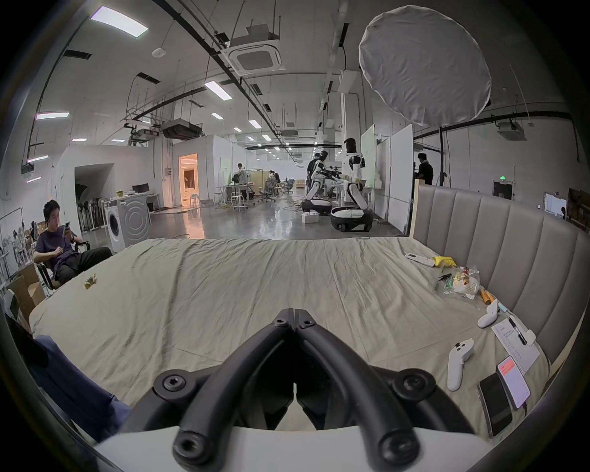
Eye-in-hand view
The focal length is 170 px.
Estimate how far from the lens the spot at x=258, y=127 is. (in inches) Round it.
264 in
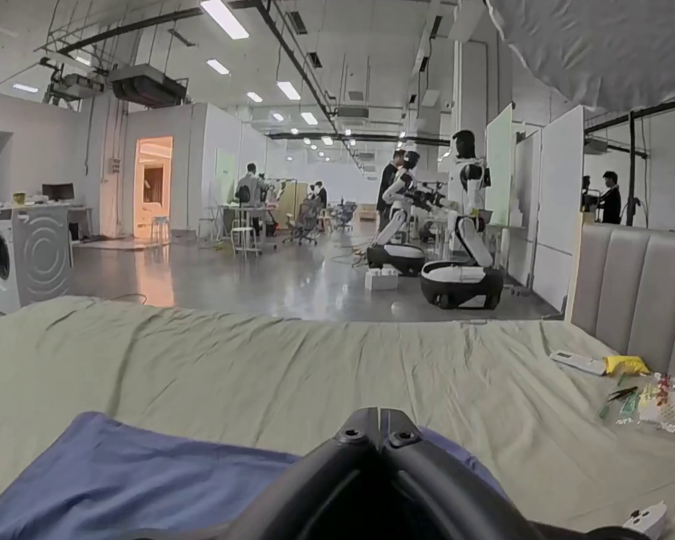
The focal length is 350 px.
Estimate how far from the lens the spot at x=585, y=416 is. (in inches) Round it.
19 in
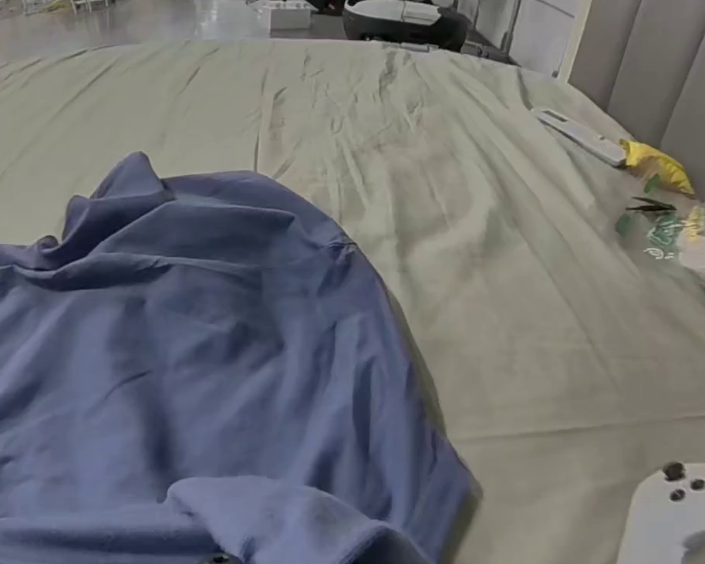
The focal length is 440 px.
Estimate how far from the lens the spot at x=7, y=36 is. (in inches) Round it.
124 in
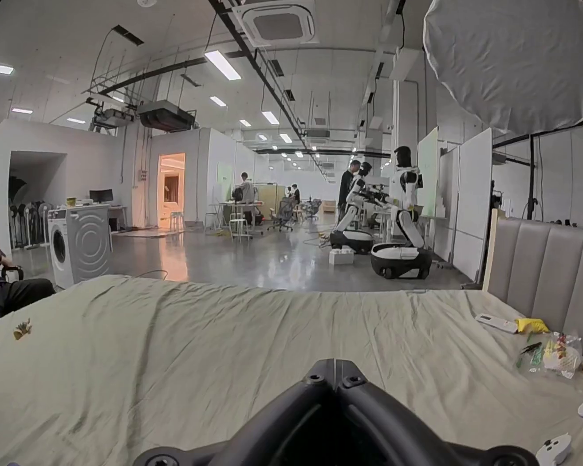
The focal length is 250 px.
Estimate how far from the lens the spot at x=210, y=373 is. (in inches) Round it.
19 in
